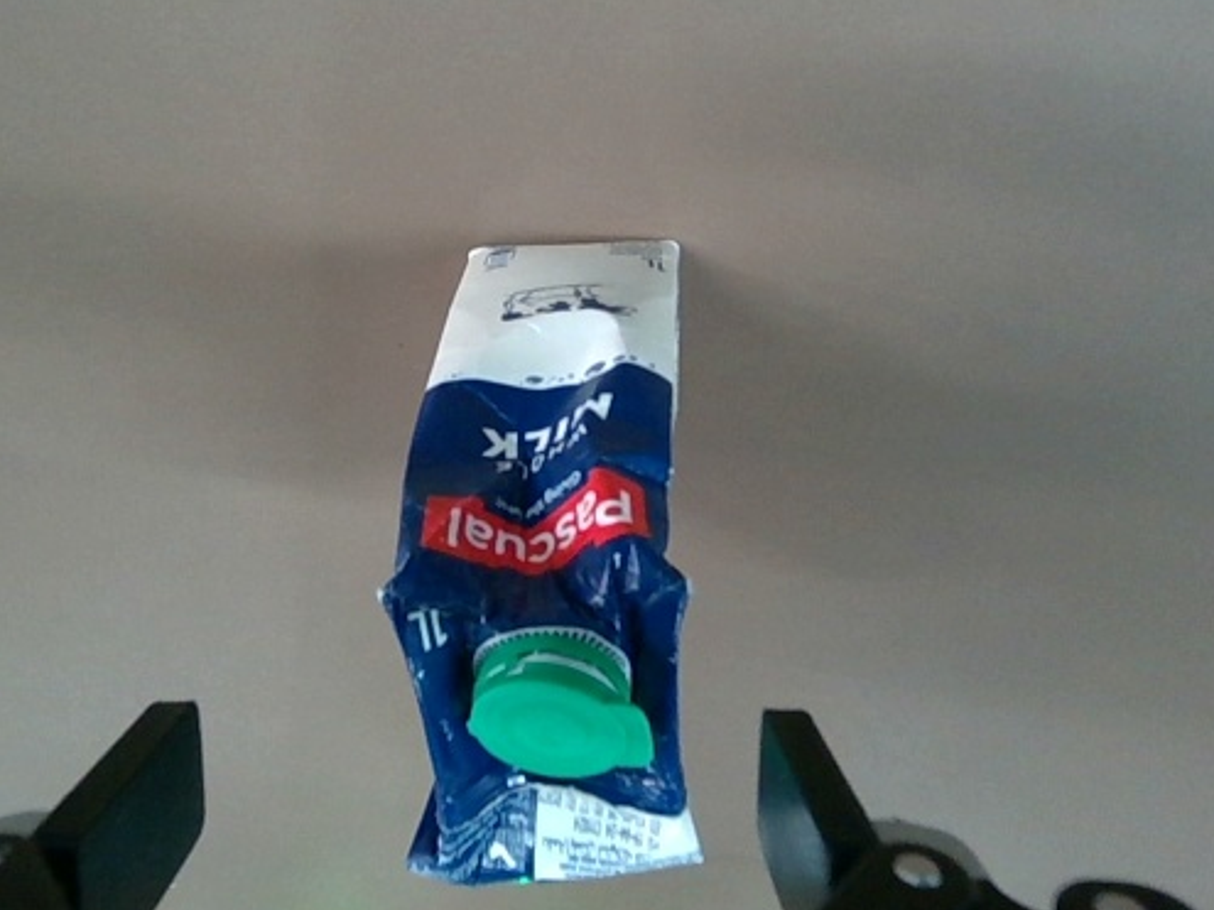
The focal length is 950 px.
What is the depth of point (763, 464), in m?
0.37
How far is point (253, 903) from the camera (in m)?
0.54
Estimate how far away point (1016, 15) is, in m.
0.29
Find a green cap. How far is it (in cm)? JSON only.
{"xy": [560, 705], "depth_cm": 17.1}
